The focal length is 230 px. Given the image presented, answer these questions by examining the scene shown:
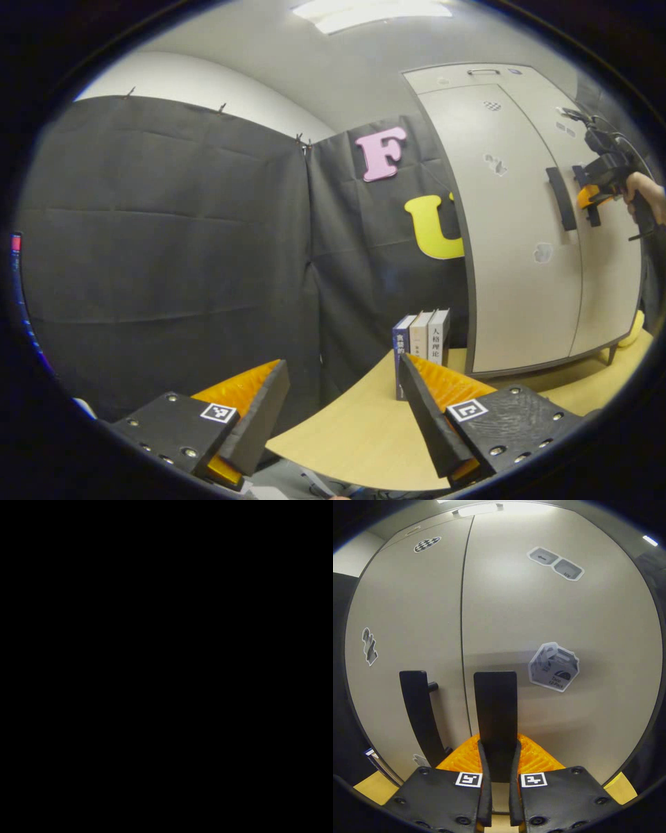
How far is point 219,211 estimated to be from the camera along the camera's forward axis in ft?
2.461

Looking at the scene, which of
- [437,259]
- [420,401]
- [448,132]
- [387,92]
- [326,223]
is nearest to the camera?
[420,401]

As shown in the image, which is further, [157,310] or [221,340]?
[221,340]

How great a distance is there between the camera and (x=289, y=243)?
1034 mm

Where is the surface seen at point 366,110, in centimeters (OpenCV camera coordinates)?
(36.3, -185.6, 209.2)

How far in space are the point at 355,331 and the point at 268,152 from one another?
1.139m

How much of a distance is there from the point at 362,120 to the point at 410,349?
2.801m

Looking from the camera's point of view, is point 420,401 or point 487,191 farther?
point 487,191

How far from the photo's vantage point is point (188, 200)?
64.8 cm

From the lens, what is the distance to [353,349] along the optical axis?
42.39 inches

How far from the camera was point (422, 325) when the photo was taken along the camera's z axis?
1.699 feet

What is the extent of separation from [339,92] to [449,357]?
104.18 inches

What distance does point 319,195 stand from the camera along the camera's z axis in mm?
1169

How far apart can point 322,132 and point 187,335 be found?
8.324ft

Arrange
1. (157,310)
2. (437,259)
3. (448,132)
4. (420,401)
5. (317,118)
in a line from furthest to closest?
1. (317,118)
2. (437,259)
3. (157,310)
4. (448,132)
5. (420,401)

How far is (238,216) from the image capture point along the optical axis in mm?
819

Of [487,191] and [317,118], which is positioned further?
[317,118]

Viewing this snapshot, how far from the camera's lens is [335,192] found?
1148 mm

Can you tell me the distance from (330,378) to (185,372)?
0.868m

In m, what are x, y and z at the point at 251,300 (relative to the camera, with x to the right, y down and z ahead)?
(-0.317, 0.218, 0.807)

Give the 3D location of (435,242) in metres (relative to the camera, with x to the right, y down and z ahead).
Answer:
(0.453, -0.038, 0.909)

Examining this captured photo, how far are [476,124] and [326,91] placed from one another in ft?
7.029

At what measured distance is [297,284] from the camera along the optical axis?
40.59 inches
